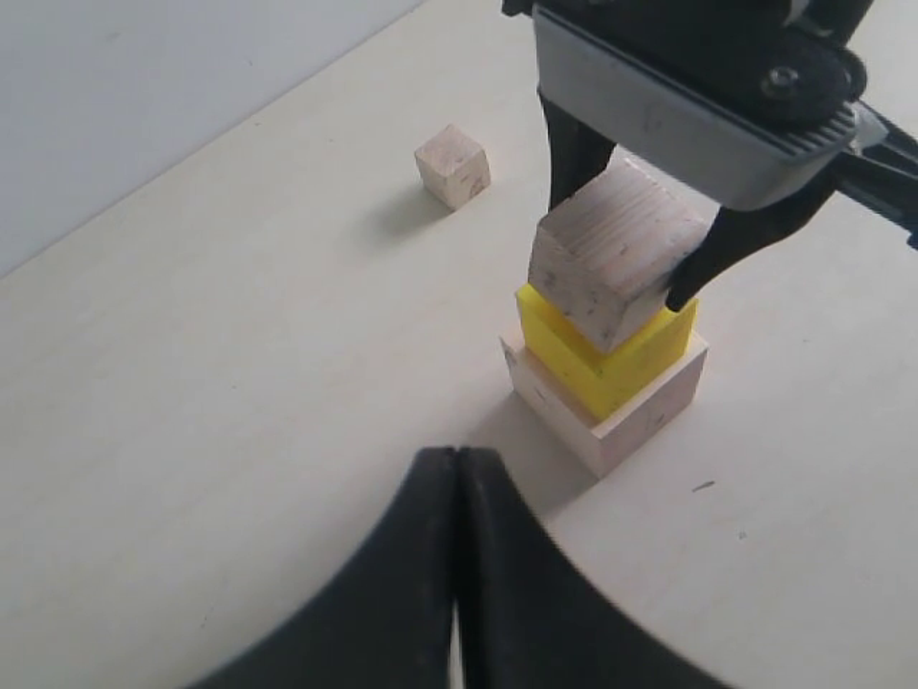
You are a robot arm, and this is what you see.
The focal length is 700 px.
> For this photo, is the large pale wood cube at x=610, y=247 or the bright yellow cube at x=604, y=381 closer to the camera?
the large pale wood cube
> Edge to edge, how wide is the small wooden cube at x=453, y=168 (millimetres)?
53 mm
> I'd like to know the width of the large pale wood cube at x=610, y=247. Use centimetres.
6.3 cm
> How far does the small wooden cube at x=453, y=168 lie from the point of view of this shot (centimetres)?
51.6 cm
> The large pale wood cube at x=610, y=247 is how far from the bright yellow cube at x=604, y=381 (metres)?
0.074 m
